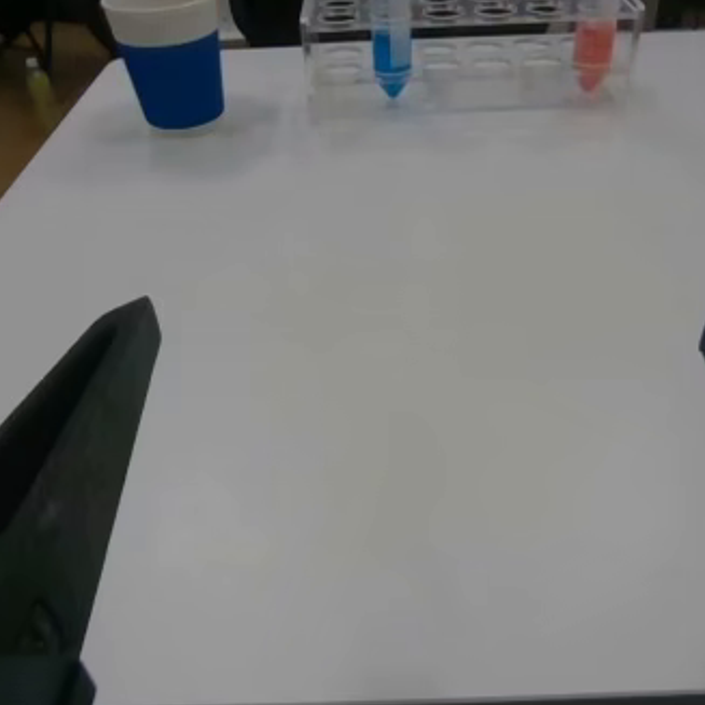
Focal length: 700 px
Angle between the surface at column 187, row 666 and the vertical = 90 degrees
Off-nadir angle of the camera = 48 degrees
